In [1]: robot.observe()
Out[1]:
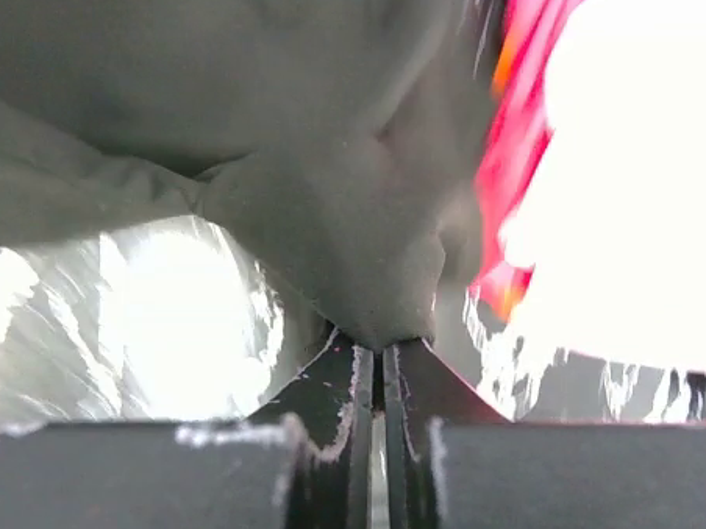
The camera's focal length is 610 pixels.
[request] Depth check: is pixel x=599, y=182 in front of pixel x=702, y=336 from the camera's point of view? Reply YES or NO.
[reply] YES.
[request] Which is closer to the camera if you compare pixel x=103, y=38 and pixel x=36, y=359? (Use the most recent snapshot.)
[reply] It's pixel x=103, y=38.
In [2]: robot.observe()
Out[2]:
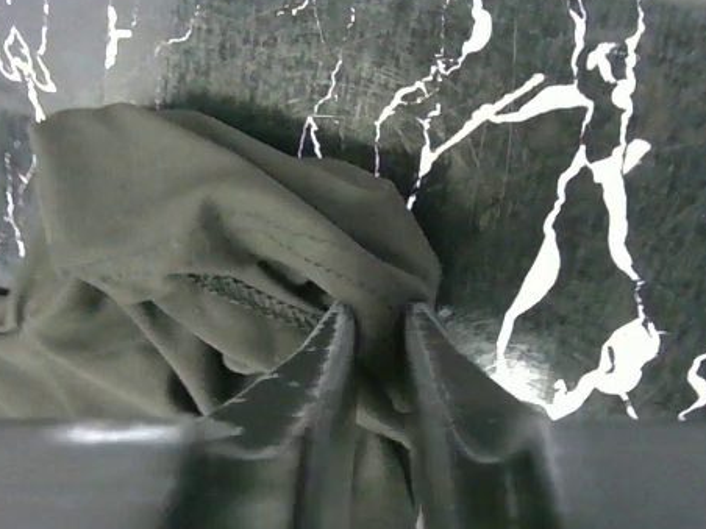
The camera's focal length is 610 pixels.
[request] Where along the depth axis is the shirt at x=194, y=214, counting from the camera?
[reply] Roughly 15.0 centimeters.
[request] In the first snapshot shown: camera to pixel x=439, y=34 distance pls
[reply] Roughly 29.1 centimeters from the viewpoint.
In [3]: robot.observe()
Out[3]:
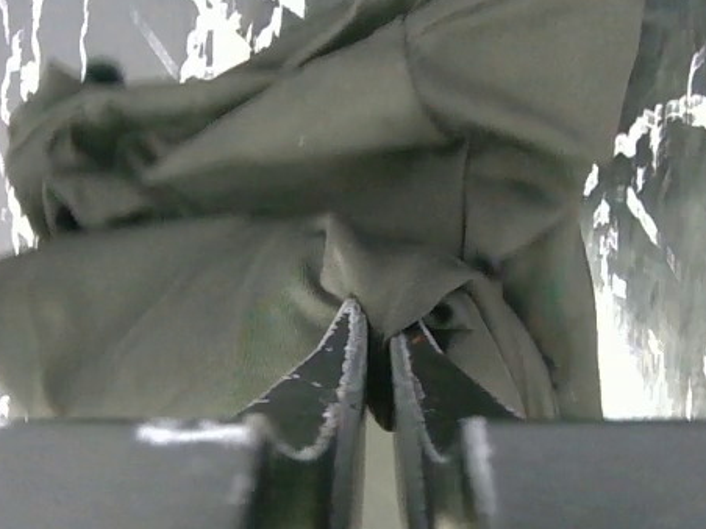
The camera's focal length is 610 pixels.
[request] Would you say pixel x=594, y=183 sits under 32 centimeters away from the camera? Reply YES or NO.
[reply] YES.
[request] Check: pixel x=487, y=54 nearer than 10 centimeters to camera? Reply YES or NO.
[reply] NO.
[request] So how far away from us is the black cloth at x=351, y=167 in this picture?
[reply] Around 20.2 centimeters.
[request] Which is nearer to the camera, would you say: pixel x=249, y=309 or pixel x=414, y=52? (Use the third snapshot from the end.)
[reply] I'd say pixel x=414, y=52.
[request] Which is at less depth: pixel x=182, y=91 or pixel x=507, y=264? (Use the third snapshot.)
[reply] Pixel x=507, y=264.
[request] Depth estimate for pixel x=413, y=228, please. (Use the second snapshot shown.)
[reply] Estimated at 14.9 centimeters.
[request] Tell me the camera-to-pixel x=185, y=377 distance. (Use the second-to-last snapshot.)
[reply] Estimated at 17.3 centimeters.
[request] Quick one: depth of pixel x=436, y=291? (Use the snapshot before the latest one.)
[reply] Close to 15.5 centimeters.
